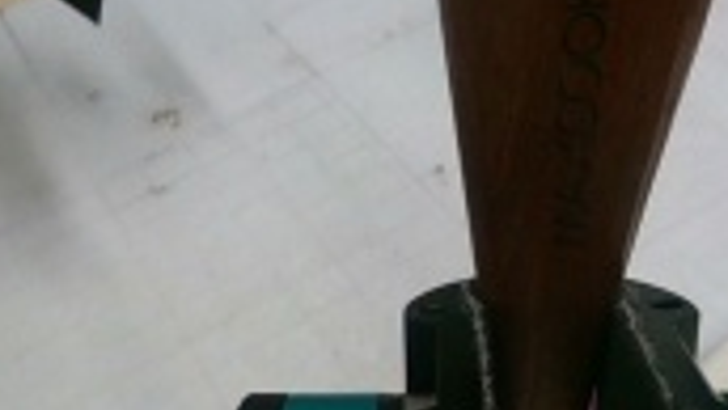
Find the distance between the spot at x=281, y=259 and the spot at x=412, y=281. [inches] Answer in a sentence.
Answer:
The distance of the spot at x=281, y=259 from the spot at x=412, y=281 is about 2.4 inches.
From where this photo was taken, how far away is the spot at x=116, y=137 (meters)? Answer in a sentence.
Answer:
The distance from the camera to the spot at x=116, y=137 is 0.494 meters.
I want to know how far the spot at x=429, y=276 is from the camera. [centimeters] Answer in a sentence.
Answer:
The distance between the lens and the spot at x=429, y=276 is 38.0 centimeters.
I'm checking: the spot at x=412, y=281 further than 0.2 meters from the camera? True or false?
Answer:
True.
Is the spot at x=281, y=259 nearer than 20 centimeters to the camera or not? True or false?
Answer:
False.
